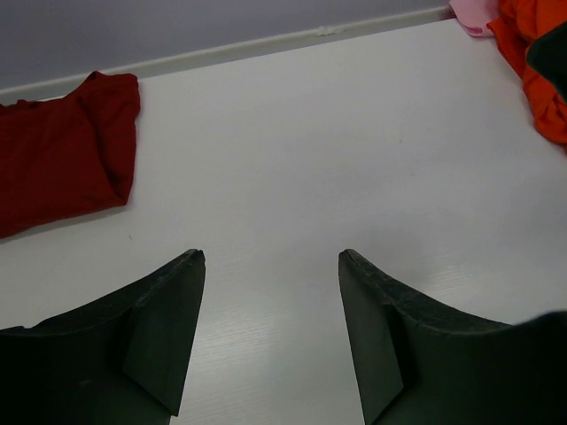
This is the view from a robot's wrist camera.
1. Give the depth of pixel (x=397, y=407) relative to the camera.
roughly 3.1 in
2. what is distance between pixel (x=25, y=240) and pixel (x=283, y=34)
roughly 18.2 in
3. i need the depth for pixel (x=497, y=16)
roughly 20.4 in
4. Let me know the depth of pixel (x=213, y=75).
roughly 20.0 in
